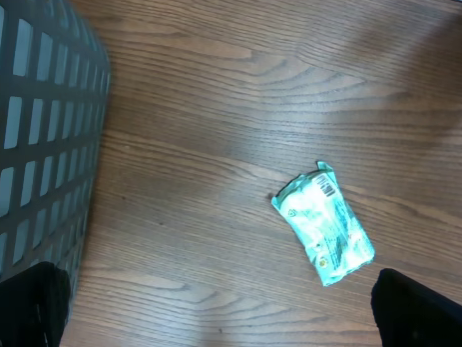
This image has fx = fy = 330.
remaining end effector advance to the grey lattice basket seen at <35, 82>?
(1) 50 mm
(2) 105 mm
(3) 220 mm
(2) 105 mm
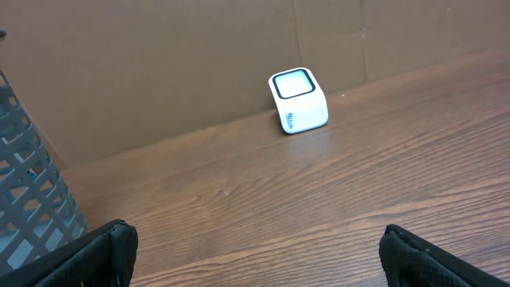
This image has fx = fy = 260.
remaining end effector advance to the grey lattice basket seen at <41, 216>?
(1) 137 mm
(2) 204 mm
(1) 137 mm
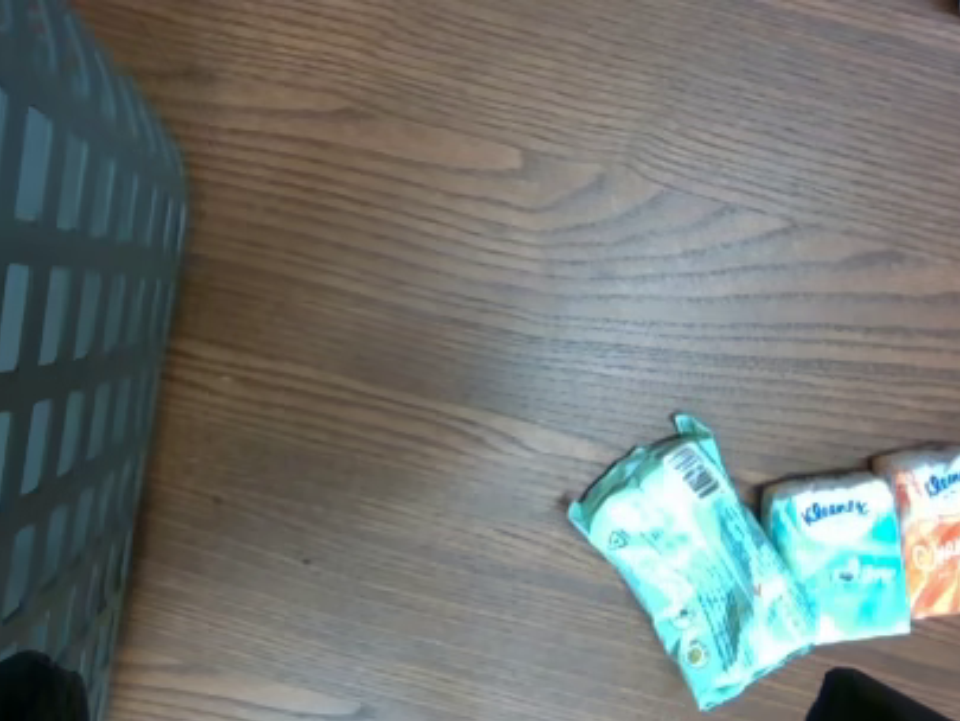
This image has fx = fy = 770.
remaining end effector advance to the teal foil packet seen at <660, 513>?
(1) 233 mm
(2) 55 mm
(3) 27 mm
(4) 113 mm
(1) 233 mm
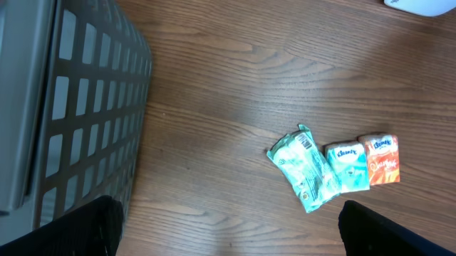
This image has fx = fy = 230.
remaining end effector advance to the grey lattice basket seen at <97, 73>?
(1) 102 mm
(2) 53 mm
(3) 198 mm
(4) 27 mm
(1) 102 mm
